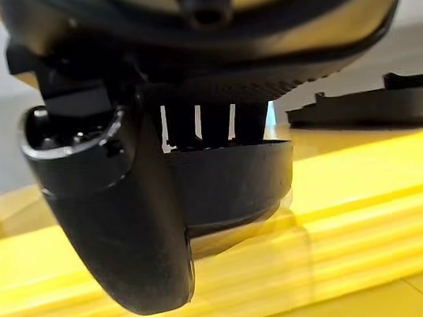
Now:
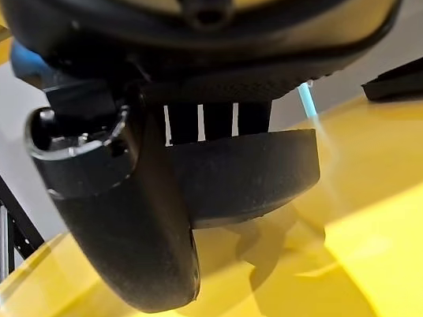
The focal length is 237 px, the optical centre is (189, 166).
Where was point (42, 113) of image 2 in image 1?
on the gripper
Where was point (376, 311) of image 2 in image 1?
hidden
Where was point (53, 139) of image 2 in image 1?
on the gripper
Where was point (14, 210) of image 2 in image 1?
out of view
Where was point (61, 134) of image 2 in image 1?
on the gripper
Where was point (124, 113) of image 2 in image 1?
on the gripper
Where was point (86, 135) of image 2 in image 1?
on the gripper
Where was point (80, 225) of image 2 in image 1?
on the gripper
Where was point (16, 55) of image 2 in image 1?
on the gripper
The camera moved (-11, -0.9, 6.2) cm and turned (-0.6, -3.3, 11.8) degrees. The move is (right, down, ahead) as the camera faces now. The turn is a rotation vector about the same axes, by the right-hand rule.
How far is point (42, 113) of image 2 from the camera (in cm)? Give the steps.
Same point in image 1: it moves with the camera, so can't triangulate
Depth by eye ≈ 6.1 cm
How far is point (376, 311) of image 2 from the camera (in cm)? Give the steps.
Same point in image 1: hidden, so can't triangulate
Depth by eye ≈ 10.9 cm
